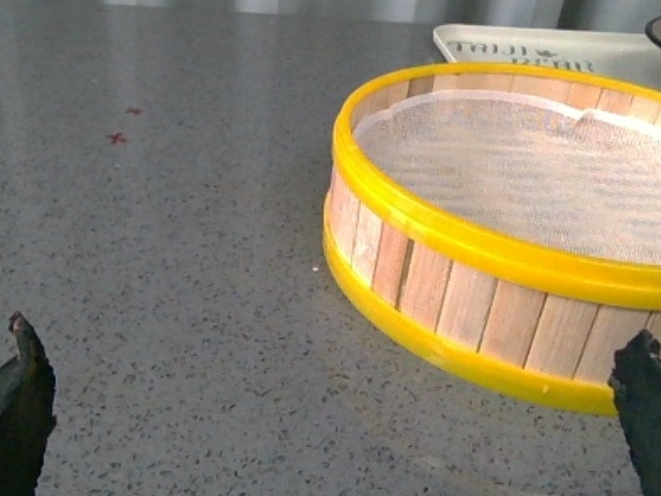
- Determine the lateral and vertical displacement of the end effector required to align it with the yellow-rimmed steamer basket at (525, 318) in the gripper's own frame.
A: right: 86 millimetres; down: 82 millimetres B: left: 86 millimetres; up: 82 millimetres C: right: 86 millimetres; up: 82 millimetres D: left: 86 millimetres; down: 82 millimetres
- A
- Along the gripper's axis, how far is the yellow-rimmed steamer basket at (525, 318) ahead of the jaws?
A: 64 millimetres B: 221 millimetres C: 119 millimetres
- C
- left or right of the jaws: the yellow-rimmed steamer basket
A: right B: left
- A
